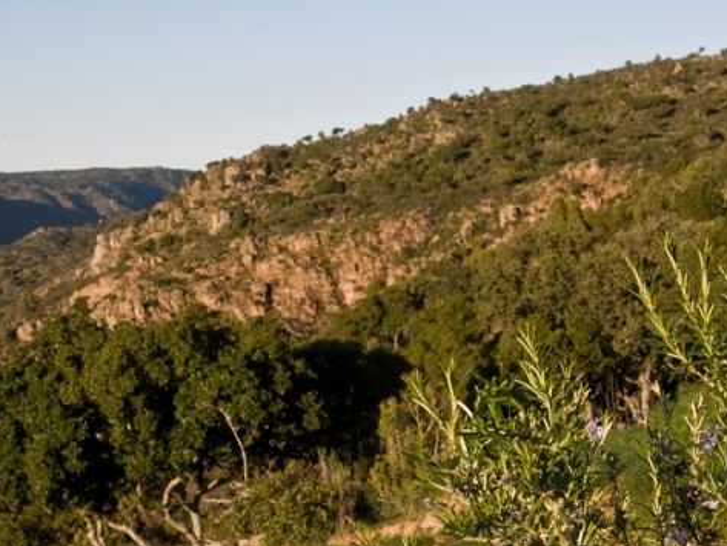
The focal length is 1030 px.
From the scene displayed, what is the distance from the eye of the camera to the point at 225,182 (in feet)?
247

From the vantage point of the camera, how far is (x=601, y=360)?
24.5 m

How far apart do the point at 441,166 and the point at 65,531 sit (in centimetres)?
4616

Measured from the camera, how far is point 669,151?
52.9m

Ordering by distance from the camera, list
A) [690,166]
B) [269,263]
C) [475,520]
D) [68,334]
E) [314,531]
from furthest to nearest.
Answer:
[269,263] > [690,166] > [68,334] > [314,531] > [475,520]

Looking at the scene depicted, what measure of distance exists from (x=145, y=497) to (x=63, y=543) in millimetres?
5032

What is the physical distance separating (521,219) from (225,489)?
28.2 meters

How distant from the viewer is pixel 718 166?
42.5 meters

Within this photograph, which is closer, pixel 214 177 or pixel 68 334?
pixel 68 334

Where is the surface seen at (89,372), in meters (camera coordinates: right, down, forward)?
(-5.44, 1.99, 20.16)

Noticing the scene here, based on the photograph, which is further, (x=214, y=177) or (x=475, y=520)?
(x=214, y=177)

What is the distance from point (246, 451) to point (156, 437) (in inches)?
95.7

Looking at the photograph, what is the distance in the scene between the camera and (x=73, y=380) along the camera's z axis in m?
20.4

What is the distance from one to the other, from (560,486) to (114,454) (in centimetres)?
1827

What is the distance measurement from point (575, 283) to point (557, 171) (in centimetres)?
2851

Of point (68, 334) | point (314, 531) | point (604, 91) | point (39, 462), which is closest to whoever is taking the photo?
point (314, 531)

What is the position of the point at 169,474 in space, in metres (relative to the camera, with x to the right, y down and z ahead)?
(-3.77, 3.92, 19.78)

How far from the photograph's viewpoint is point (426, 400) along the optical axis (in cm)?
280

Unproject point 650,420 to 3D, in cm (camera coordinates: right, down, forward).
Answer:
(89, 46, 324)

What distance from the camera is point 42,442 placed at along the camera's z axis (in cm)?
1905

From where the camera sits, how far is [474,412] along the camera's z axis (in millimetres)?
2805

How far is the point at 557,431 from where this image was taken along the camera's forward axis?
107 inches
